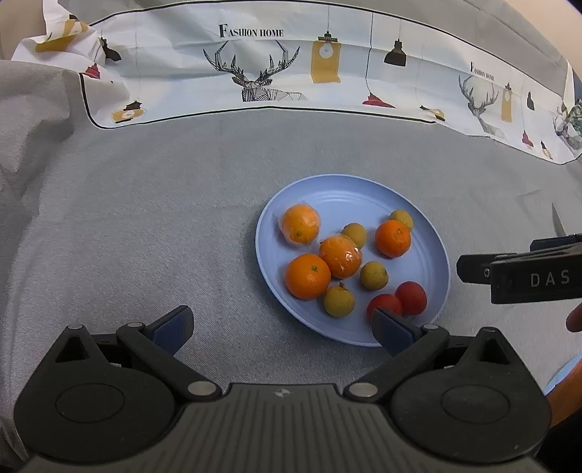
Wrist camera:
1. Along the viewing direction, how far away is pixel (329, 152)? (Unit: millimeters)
385mm
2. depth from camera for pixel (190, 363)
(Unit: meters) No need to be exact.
0.19m
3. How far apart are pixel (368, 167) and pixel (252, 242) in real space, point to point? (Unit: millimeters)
210mm
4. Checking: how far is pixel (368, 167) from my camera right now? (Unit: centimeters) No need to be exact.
38cm
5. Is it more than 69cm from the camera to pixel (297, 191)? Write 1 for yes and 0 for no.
0
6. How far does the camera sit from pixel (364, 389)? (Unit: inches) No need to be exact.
2in
